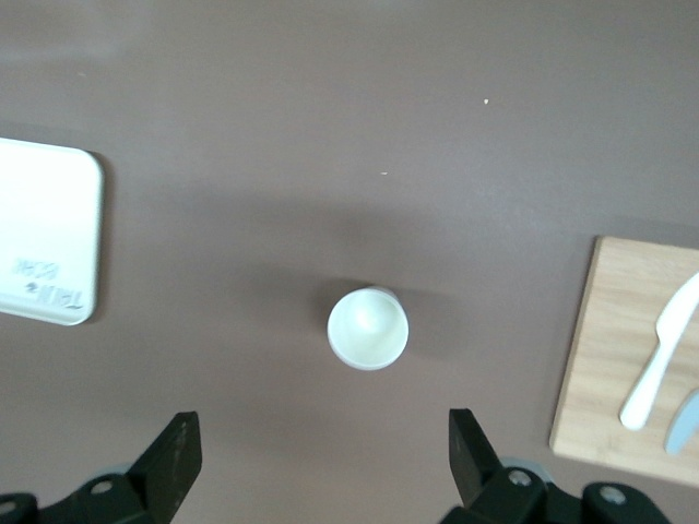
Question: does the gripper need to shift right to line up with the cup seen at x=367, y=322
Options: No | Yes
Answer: Yes

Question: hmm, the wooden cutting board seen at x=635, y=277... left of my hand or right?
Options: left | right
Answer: right

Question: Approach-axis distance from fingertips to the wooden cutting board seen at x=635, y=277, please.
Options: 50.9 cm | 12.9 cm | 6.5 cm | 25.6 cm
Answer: 25.6 cm

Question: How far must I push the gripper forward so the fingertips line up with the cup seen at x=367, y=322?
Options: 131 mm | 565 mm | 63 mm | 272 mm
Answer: 272 mm

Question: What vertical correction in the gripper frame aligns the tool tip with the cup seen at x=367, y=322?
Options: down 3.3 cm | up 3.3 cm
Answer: down 3.3 cm

